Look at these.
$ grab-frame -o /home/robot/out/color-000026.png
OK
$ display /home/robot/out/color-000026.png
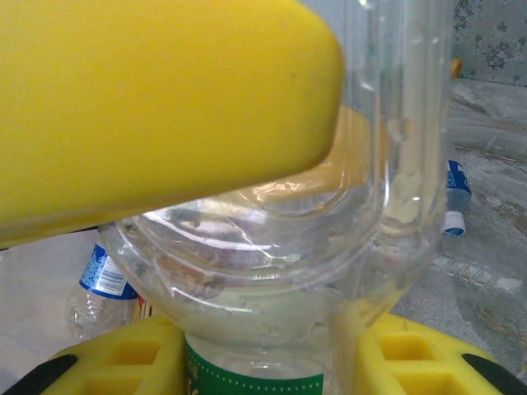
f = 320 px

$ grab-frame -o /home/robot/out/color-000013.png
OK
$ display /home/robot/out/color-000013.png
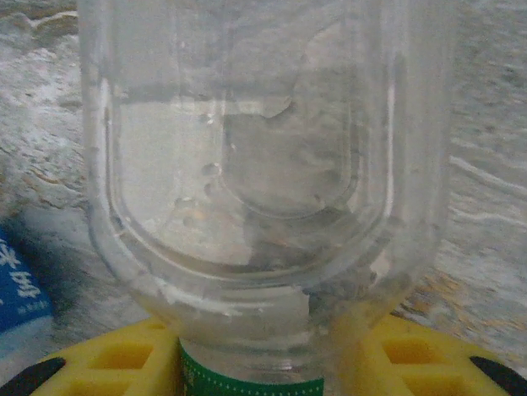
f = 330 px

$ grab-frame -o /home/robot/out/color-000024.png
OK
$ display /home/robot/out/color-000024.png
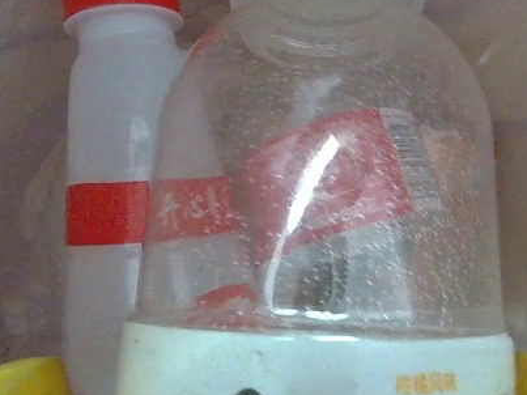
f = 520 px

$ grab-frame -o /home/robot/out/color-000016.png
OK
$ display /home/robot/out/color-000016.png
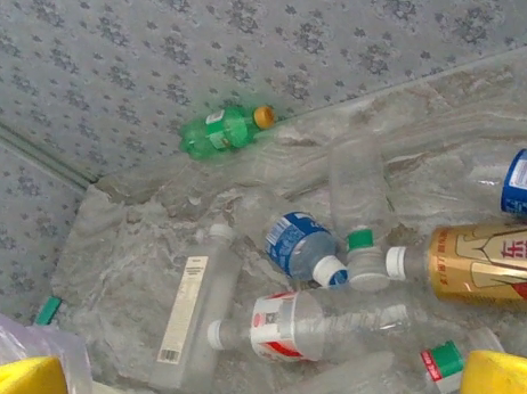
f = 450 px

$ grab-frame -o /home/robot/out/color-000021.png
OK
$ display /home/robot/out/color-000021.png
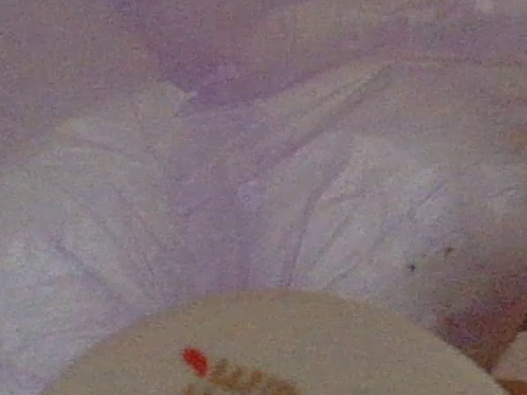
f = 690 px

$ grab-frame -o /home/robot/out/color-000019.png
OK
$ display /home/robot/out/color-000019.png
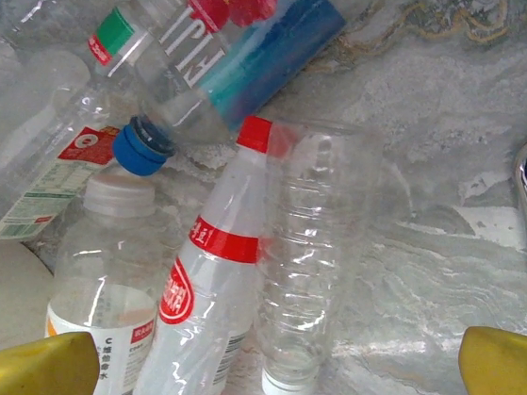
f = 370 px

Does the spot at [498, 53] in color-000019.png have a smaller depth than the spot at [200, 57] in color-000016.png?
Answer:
Yep
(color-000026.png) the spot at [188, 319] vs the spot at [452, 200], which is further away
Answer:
The spot at [452, 200]
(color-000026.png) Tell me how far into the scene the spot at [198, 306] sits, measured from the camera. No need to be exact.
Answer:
Approximately 7 centimeters
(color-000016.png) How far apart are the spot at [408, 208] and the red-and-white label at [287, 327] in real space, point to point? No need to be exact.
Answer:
Approximately 18 centimeters
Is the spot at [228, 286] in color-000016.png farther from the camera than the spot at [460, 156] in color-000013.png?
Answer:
Yep
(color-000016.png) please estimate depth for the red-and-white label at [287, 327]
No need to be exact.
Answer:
Approximately 41 centimeters
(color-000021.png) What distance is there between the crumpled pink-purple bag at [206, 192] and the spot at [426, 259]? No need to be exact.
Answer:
Approximately 6 centimeters
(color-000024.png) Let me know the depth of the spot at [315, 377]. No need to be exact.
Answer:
Approximately 6 centimeters
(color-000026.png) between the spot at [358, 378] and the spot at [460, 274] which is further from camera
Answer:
The spot at [460, 274]
